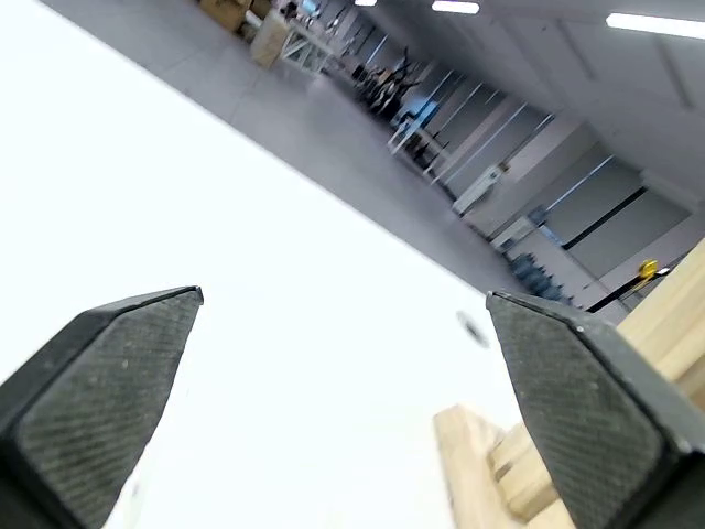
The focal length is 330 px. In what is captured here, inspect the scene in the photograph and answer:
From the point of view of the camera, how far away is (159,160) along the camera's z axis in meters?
0.247

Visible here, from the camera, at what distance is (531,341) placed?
0.076 m

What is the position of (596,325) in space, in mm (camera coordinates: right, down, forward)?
(49, 9, 67)

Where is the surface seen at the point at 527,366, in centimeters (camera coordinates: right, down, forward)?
(4.0, 1.9, 7.7)

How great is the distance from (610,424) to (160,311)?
95 millimetres

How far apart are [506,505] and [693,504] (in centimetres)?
20.2

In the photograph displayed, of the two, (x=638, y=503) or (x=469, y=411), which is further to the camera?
(x=469, y=411)

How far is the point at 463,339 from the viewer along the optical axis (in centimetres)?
39.6

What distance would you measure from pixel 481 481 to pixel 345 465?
97 millimetres

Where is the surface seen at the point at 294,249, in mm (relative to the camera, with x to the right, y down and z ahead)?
(-52, -28, 287)

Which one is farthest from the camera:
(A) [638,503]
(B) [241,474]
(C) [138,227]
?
(C) [138,227]

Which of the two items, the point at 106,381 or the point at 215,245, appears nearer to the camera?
the point at 106,381

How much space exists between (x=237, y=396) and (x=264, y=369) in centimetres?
2.4

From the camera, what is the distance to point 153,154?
248 millimetres

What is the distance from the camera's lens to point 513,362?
83mm

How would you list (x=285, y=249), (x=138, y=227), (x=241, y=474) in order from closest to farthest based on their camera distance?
(x=241, y=474) → (x=138, y=227) → (x=285, y=249)

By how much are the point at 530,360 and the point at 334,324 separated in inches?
7.29

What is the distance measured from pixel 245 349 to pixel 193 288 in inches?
3.71

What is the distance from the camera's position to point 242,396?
164mm

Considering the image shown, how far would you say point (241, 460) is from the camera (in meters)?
0.144

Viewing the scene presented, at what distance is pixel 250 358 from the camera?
0.183 meters

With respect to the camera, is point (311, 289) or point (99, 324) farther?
point (311, 289)

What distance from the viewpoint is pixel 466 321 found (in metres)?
0.447
